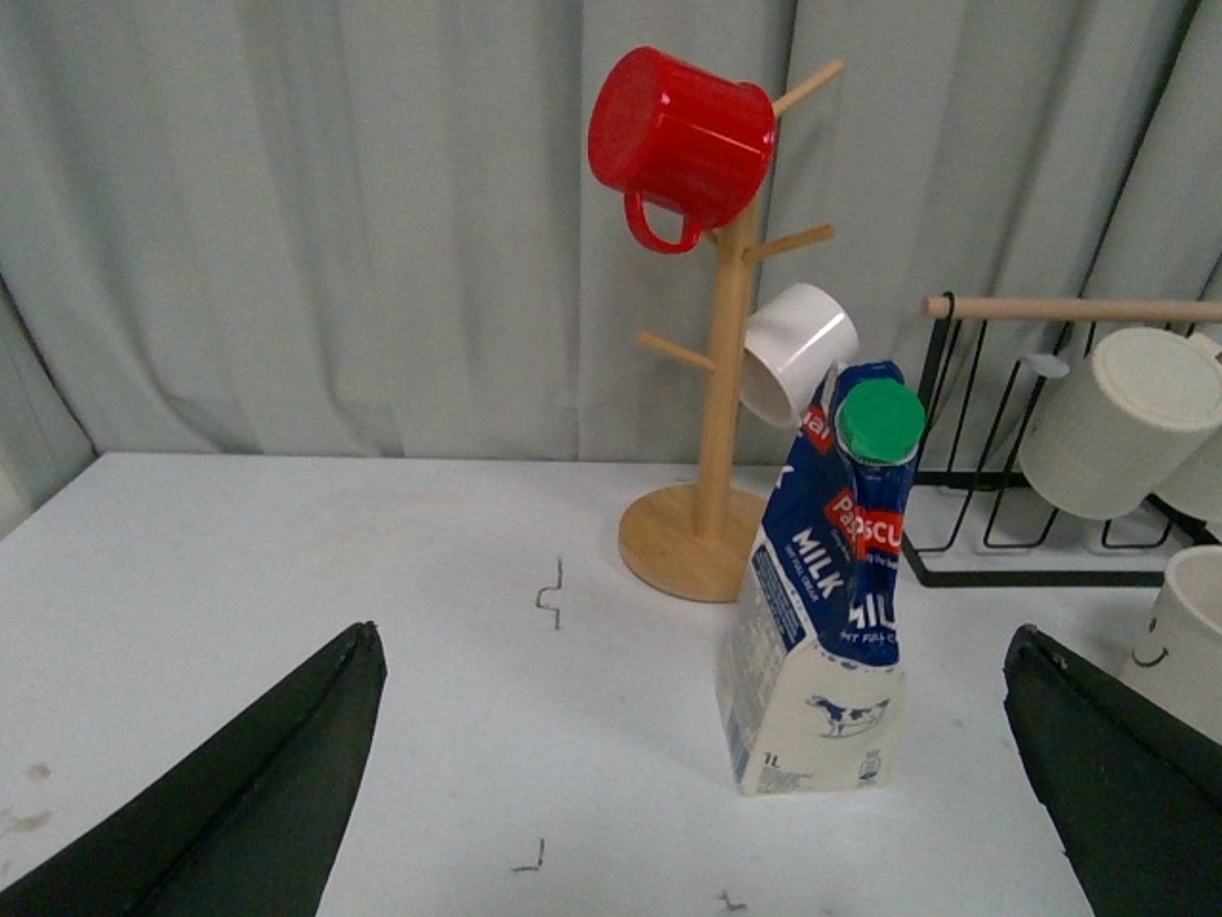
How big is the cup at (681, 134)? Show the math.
True size ≈ 8.5 cm
Edge pixels: (642, 244), (705, 71)
Size in the image = √((705 - 642)² + (244 - 71)²) = 184 px
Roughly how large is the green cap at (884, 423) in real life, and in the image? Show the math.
True size ≈ 3.0 cm
Edge pixels: (843, 403), (918, 440)
Size in the image = √((918 - 843)² + (440 - 403)²) = 84 px
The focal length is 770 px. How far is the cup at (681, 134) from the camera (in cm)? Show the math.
Distance = focal length · true size / size in the image = 770 · 8.5 / 184 = 35.6 cm
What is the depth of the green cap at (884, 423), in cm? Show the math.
Distance = focal length · true size / size in the image = 770 · 3.0 / 84 = 27.5 cm
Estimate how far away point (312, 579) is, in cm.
51.4
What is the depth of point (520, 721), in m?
0.414
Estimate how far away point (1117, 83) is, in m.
0.455
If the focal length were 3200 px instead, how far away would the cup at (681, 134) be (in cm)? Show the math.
Distance = focal length · true size / size in the image = 3200 · 8.5 / 184 = 147.8 cm
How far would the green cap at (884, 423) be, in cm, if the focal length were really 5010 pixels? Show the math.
Distance = focal length · true size / size in the image = 5010 · 3.0 / 84 = 178.9 cm
